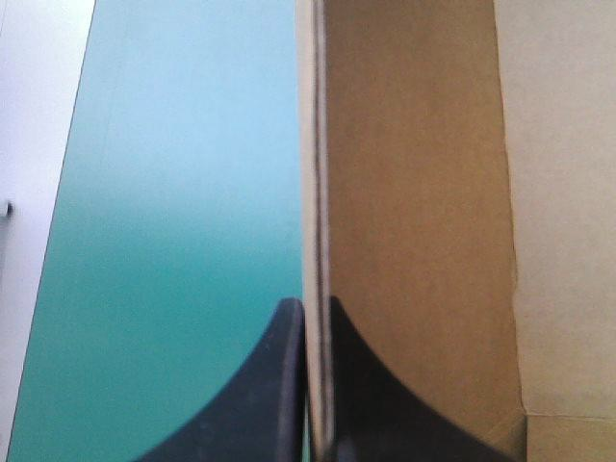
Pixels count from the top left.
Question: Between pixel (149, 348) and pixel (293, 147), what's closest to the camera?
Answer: pixel (293, 147)

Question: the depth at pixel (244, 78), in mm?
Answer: 389

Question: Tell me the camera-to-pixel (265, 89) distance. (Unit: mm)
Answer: 378

